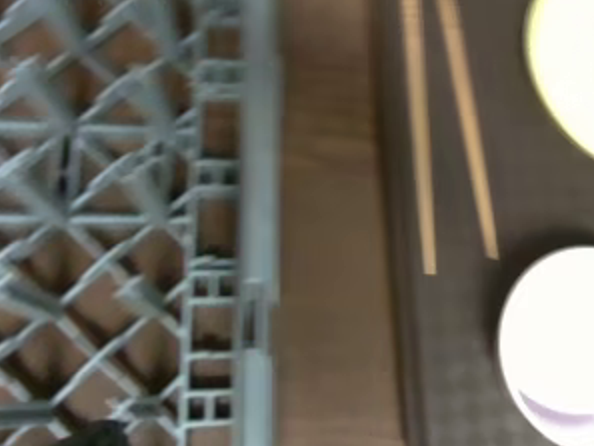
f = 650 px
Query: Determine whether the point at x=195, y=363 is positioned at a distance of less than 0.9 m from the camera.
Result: yes
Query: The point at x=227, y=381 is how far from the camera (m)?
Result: 0.381 m
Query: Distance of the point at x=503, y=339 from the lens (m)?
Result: 0.372 m
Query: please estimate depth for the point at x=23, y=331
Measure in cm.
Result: 38.2 cm
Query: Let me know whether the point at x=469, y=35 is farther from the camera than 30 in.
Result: no
